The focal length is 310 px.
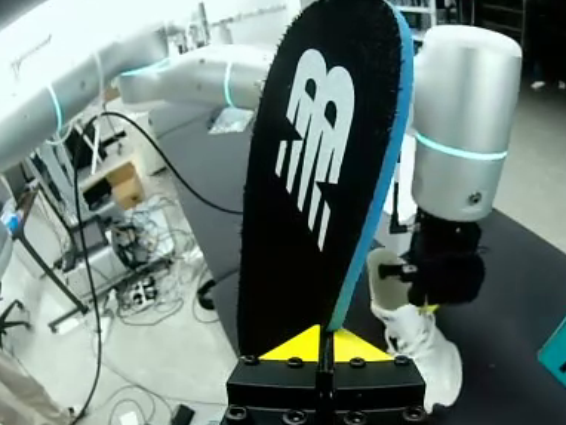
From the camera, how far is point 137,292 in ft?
5.90

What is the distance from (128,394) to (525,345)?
5.558 ft

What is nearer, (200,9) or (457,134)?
(457,134)

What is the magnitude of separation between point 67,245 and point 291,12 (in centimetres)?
444.0

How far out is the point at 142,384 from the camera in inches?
52.42

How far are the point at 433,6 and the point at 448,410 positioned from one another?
142.45 inches

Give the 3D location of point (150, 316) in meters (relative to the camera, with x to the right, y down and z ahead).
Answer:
(-0.801, 0.599, 1.673)

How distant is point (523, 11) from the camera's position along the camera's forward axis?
3218 millimetres

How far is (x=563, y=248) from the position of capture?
4.225ft

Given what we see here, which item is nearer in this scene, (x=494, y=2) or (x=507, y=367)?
(x=507, y=367)

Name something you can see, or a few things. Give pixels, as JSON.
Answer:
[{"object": "insole", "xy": [319, 162]}]

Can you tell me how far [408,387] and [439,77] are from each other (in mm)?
243

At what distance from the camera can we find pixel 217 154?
124.3 cm

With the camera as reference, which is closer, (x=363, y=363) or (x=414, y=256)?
(x=363, y=363)

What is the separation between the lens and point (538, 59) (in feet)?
11.73

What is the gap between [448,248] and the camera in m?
0.31

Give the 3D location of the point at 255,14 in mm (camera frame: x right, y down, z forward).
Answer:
(-470, -2718, 3702)

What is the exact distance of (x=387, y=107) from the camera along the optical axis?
0.288 ft
